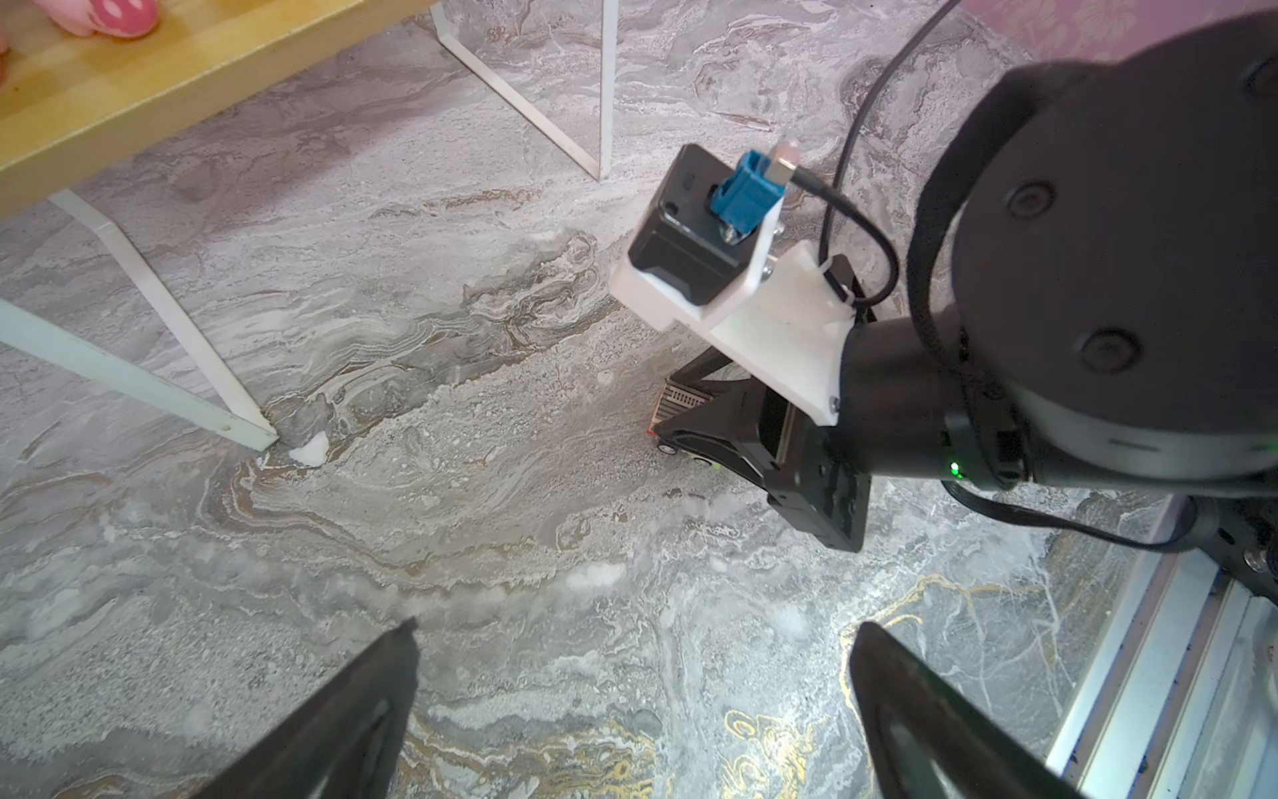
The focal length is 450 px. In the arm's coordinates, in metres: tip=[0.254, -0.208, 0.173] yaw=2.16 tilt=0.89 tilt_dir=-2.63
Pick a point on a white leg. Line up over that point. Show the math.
White leg: at (126, 381)
Where the gripper would land: (607, 619)
Offset right in the picture ≈ -0.200 m
Offset up in the picture ≈ 0.086 m
Picture right, in the arm's axes = (cos(yaw), sin(yaw)) = (cos(2.16), sin(2.16)) = (-0.556, 0.831)
Picture up, in the arm's axes = (-sin(yaw), cos(yaw)) = (-0.831, -0.556)
Move = offset right · picture right + offset up · picture up = -0.200 · (-0.556, 0.831) + 0.086 · (-0.831, -0.556) = (0.040, -0.214) m
Target = tip + move = (0.254, -0.208) + (0.040, -0.214) = (0.294, -0.422) m
Length of the move = √(0.040² + (-0.214)²) = 0.218 m
Already lined up (within 0.02 m)? 0.218 ≥ 0.02, so no
